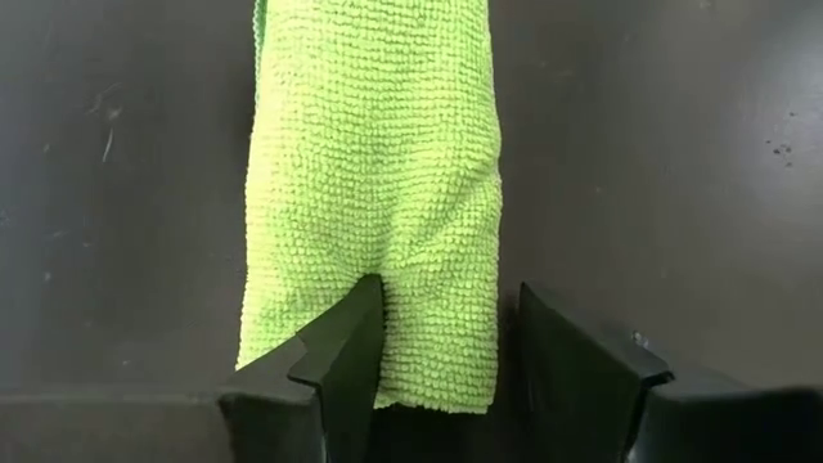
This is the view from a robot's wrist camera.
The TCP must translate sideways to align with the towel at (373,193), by 2.0 cm left.
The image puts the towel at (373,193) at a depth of 9.9 cm.
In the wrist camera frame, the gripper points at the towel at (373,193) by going up.
